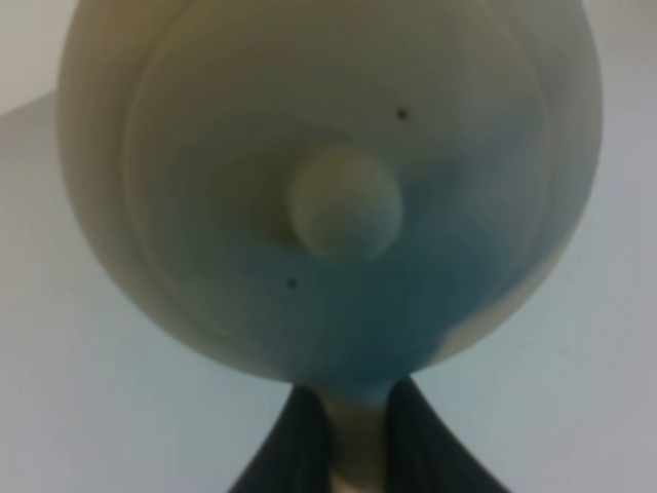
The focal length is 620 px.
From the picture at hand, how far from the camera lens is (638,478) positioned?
22.1cm

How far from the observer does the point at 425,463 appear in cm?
8.5

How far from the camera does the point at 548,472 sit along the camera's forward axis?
0.221 meters

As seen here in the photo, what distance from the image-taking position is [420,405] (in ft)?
0.338

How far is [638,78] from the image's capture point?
8.41 inches

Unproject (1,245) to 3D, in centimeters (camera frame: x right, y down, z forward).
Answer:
(-10.5, 0.0, 20.1)

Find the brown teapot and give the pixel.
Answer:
(329, 185)

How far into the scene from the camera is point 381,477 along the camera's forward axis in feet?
0.356

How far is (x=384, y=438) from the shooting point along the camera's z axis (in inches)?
4.24

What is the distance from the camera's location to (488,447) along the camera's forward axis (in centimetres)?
22.1
